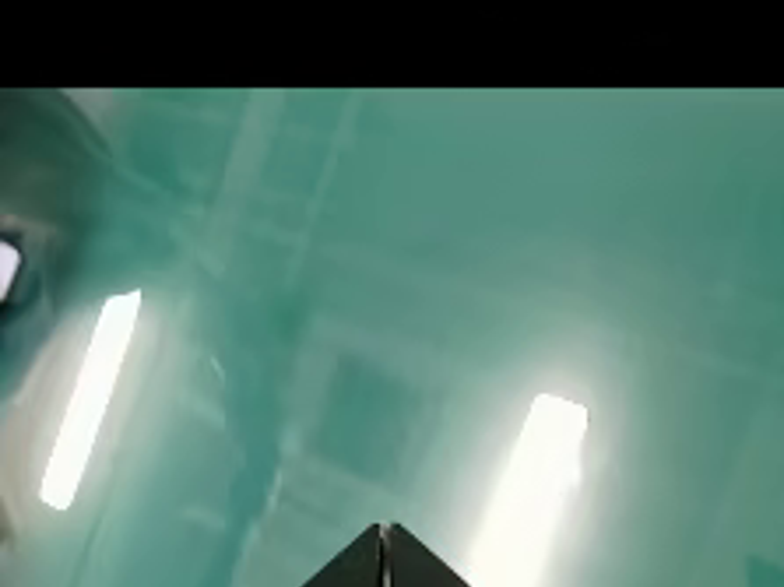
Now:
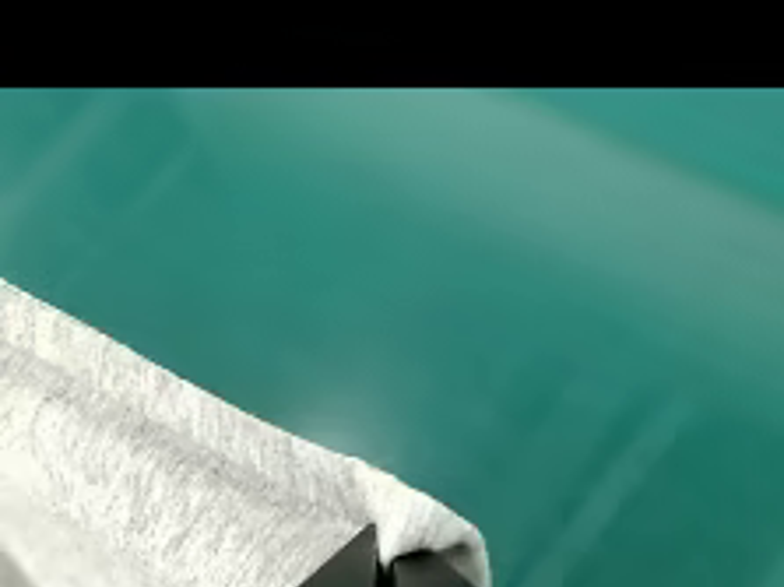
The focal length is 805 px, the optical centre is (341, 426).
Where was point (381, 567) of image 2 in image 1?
on the gripper
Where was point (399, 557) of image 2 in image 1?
on the gripper
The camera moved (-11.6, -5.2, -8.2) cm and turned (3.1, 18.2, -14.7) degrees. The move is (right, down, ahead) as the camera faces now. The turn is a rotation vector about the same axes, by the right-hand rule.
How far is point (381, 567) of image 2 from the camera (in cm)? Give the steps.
Same point in image 1: it moves with the camera, so can't triangulate
Estimated depth ≈ 14.6 cm
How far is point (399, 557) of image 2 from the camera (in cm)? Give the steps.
Same point in image 1: it moves with the camera, so can't triangulate
Estimated depth ≈ 14.7 cm
